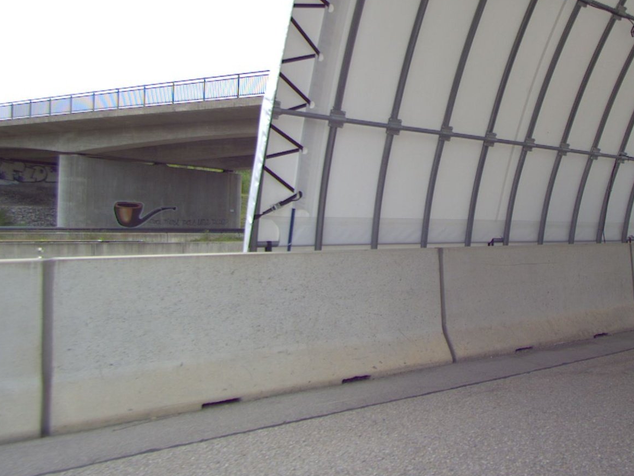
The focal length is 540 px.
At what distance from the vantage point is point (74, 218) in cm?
4086

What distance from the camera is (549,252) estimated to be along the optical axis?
6342mm

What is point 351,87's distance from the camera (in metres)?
5.36

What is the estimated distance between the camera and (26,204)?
53225mm

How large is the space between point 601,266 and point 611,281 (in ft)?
0.94

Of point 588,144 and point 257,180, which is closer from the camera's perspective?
point 257,180

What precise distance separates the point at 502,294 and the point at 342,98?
2.77 metres

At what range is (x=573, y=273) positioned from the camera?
6.54 meters

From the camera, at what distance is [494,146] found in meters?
6.52

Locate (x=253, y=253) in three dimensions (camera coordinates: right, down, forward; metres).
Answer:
(-0.54, 0.13, 4.83)

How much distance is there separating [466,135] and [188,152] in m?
37.1

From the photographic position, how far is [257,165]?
5052mm

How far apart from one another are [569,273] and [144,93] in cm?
3044

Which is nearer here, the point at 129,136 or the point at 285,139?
the point at 285,139

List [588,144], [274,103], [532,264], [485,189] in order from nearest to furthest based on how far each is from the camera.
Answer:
[274,103] < [532,264] < [485,189] < [588,144]

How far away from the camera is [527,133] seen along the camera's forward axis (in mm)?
6591

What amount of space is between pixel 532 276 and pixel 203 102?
25.7m

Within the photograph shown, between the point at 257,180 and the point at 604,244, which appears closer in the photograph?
the point at 257,180

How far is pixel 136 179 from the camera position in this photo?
140 ft

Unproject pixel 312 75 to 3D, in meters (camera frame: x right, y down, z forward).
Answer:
(-0.03, -1.49, 5.16)

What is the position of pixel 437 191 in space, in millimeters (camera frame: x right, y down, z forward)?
(1456, -538, 6349)

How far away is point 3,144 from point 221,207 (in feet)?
58.0

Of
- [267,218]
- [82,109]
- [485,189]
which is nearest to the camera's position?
[267,218]
